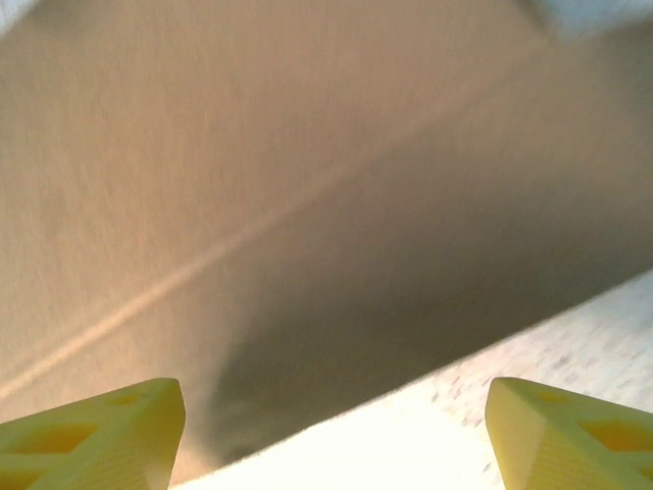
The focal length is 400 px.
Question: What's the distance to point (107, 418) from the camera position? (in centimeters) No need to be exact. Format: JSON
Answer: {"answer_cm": 7}

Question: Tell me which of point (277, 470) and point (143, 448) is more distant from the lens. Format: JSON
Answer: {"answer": "point (277, 470)"}

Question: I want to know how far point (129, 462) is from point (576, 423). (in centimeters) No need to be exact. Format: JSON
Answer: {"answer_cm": 8}

